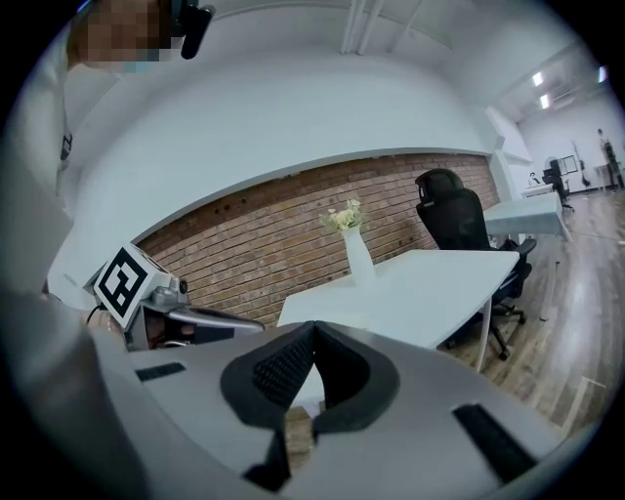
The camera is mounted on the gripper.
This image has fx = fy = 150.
the surface at (226, 178) further than 0.3 m from cam Yes
what is distance of the surface at (363, 141) to the camera
(in metres) Roughly is fine. Leave out the unit. 0.82
What's the distance from my viewpoint to the surface at (209, 262)? (in metres) Roughly is fine. Leave out the unit. 0.86
Distance of the surface at (242, 251) from the lens? (in metres) Roughly is fine. Leave out the unit. 0.88
What depth does the camera see the surface at (186, 248) at? (in metres) Roughly is fine. Leave out the unit. 0.84
What's the distance to the surface at (253, 296) from the camera position? (in metres) Roughly is fine. Leave out the unit. 0.88
